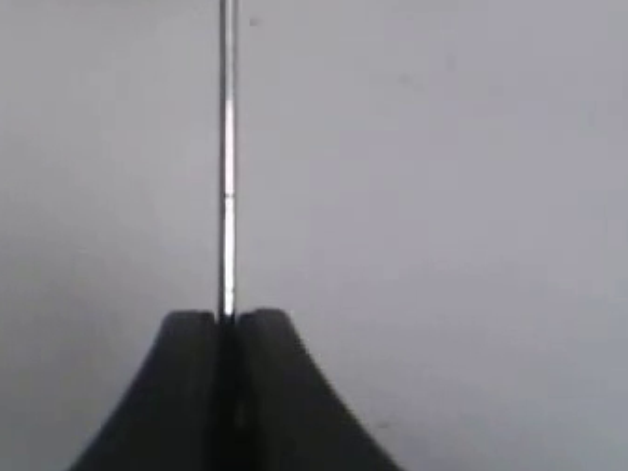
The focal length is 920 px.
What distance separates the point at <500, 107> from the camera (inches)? 5.8 in
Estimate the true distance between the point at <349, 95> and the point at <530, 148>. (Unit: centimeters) 3.2 cm
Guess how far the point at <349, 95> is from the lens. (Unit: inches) 6.2 in
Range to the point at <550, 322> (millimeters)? 143 mm
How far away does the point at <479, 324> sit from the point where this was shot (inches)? 5.8 in
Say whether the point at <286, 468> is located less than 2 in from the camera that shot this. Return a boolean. false
